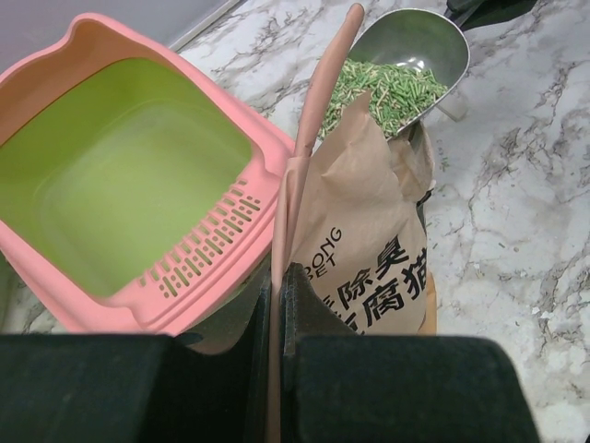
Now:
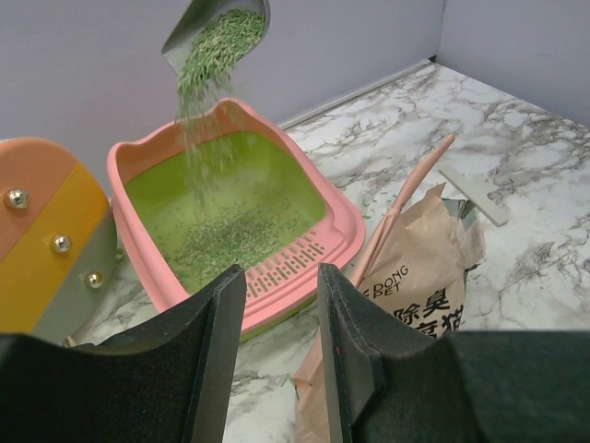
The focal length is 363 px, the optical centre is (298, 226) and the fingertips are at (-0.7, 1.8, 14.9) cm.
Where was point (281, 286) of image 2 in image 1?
[217, 263]
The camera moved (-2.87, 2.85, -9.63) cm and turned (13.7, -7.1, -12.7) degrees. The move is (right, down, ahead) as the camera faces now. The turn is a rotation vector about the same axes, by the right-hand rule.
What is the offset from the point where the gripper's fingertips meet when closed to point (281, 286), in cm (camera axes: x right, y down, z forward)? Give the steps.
Match in image 1: (217, 263)
Lens distortion: small
With the camera's turn undone = (217, 263) rotated by (-13.7, 7.1, 12.7) degrees = (244, 337)
Shift in y = 337 - 286 = 51 px
Pixels from centre = 337 - 226 = 111 px
Depth = (focal length * move down - pixels from centre * move ahead) / shift = (363 * 2.85 - 111 * (-9.63)) / 51 = (1034.55 - (-1068.93)) / 51 = 2103.48 / 51 = 41.2 cm
Right of the camera = (x - centre x) * depth / focal length = (281 - 298) * 41.2 / 363 = -1.9 cm
Down from the camera = (y - centre y) * depth / focal length = (286 - 226) * 41.2 / 363 = 6.8 cm
From the fingertips = (right, down, depth) - fingertips = (-1.9, 6.8, 41.2) - (-0.7, 1.8, 14.9) = (-1.2, 5.0, 26.3) cm
Between the fingers? no
